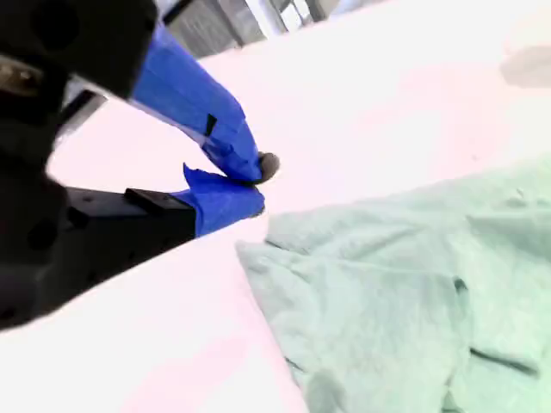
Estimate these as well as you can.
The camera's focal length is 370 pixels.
In camera coordinates, the surface at x=504, y=366 has a depth of 15 cm.
